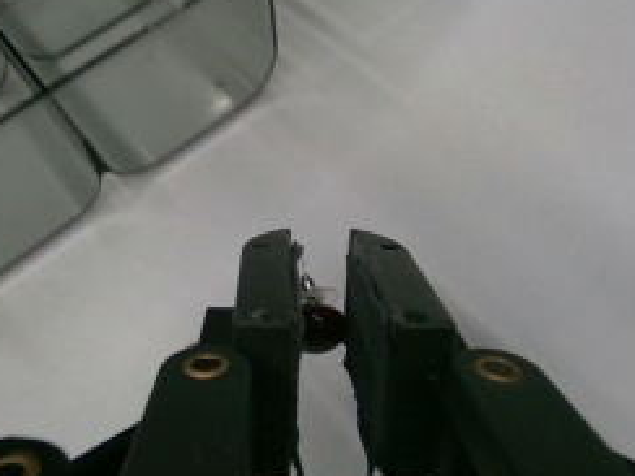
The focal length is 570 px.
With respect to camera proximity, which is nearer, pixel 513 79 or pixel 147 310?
pixel 147 310

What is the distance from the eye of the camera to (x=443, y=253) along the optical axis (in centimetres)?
14.6

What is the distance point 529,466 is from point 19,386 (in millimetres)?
122

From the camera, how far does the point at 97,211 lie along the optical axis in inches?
6.06

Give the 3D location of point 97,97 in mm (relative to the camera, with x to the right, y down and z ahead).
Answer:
(-51, -32, 125)

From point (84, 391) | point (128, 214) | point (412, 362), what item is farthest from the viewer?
point (128, 214)

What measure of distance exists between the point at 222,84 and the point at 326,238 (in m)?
0.051

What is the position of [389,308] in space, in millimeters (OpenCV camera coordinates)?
(9, 9, 75)

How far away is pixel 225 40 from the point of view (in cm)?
14.2

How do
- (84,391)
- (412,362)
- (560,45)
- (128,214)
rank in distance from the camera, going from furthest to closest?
(560,45), (128,214), (84,391), (412,362)

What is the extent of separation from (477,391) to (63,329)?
11.1 centimetres

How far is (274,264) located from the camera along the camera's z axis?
0.281ft

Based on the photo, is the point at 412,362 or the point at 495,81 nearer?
the point at 412,362

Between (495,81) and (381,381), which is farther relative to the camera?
(495,81)

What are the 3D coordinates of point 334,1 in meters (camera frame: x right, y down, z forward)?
(0.005, -0.079, 0.188)

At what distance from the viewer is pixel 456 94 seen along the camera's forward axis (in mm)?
169

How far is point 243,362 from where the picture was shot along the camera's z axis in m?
0.068

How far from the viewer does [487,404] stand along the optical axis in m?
0.063

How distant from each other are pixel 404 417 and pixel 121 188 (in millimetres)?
114

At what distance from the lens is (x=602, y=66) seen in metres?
0.172

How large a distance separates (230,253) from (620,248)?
0.317 ft

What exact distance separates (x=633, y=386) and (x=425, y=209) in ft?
0.200

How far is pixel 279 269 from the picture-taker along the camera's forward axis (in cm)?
8.5
